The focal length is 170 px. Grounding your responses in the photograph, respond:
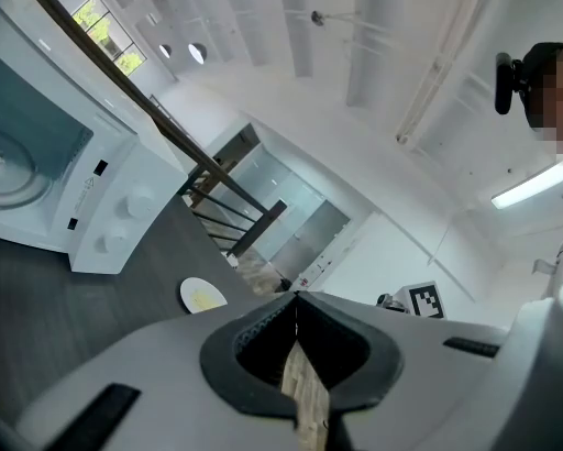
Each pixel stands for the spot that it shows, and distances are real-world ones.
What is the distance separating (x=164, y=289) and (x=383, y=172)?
295.9 cm

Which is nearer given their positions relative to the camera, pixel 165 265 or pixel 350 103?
pixel 165 265

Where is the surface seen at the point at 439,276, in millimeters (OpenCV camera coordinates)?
(2376, 848, 1884)

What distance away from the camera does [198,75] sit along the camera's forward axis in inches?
165.12

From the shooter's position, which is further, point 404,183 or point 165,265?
point 404,183

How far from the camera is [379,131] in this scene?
2.464 meters

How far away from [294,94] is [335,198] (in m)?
2.769

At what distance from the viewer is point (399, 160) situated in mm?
2300

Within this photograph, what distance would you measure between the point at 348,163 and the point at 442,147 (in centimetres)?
161.2

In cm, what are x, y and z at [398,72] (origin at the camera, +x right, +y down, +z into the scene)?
(165.2, -219.2, 146.8)

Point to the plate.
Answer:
(202,295)

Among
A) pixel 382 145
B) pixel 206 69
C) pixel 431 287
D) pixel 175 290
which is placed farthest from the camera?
pixel 206 69

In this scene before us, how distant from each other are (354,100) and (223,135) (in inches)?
122.51

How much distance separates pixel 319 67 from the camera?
8.248 ft

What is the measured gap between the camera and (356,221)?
4.019 m

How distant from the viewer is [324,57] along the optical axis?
2.202m

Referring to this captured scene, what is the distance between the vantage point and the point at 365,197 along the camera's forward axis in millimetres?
2352

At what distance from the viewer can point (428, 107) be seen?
140.4 cm
